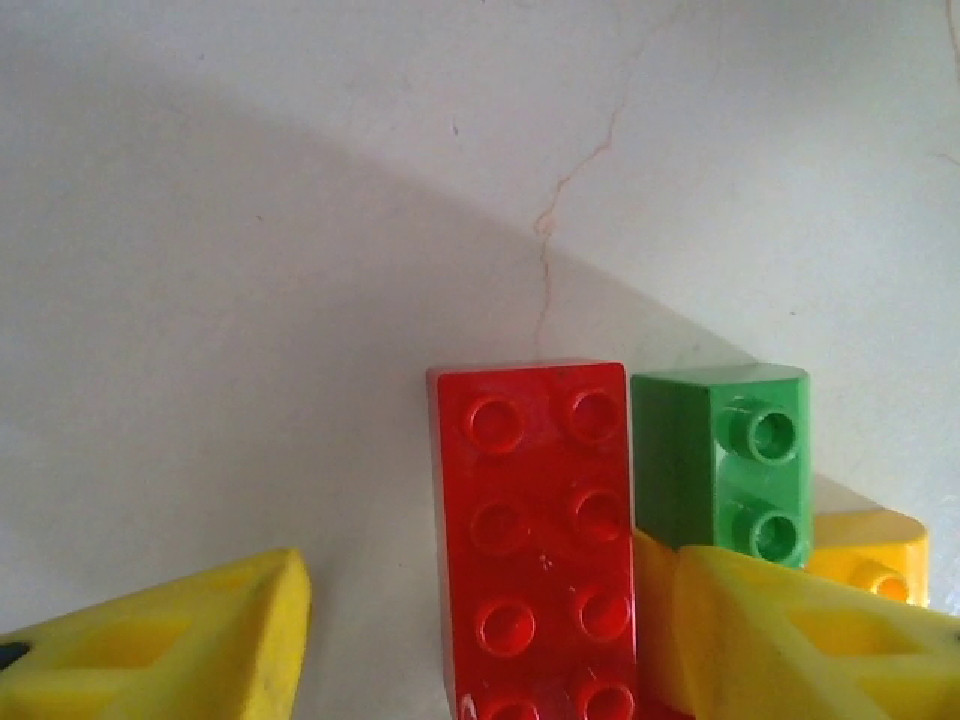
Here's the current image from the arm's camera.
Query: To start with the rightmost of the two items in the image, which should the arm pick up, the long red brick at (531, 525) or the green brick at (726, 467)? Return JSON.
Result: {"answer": "the green brick"}
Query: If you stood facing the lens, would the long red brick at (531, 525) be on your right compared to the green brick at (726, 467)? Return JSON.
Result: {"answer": "yes"}
